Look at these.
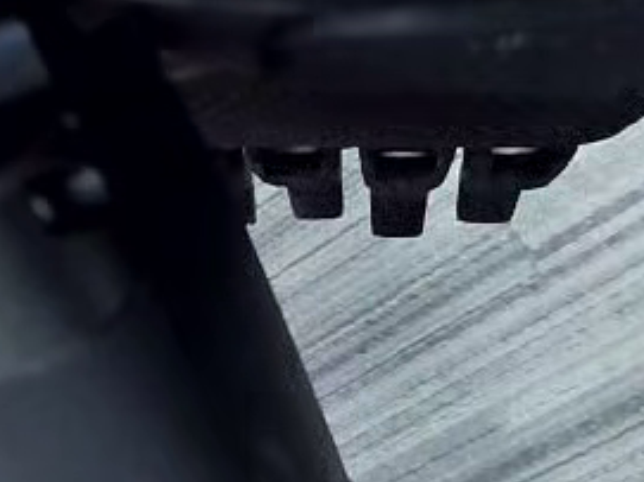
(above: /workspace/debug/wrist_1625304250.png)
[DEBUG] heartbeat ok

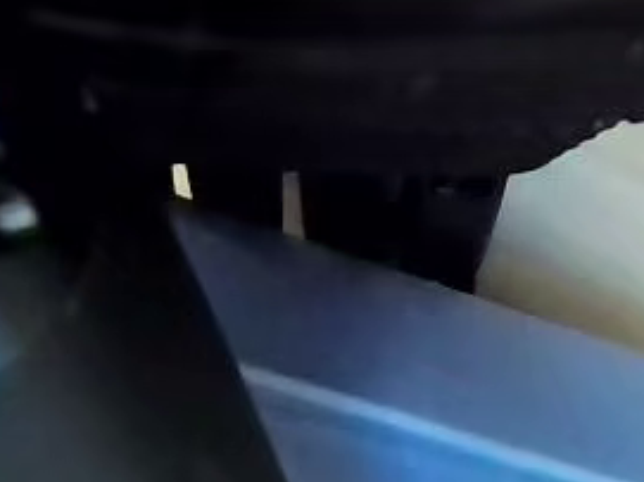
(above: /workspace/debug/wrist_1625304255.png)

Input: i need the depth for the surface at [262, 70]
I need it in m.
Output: Roughly 0.057 m
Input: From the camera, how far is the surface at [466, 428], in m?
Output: Roughly 0.090 m
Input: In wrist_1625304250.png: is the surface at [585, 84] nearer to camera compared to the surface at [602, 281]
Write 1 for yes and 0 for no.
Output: 1
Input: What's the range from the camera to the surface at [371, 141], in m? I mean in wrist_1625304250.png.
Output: Roughly 0.081 m
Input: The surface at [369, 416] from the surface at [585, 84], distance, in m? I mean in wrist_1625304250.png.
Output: Roughly 0.560 m
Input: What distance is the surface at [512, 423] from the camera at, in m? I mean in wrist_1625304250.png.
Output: Roughly 0.558 m
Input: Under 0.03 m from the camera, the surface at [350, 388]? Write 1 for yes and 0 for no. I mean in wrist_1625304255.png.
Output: 0
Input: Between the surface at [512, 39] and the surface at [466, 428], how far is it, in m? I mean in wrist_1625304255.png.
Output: Roughly 0.051 m
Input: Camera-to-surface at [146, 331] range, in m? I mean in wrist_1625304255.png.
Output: Roughly 0.057 m
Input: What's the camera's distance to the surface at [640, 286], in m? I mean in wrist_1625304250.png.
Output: Roughly 0.542 m
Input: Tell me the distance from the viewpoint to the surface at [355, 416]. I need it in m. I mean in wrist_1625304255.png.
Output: Roughly 0.085 m
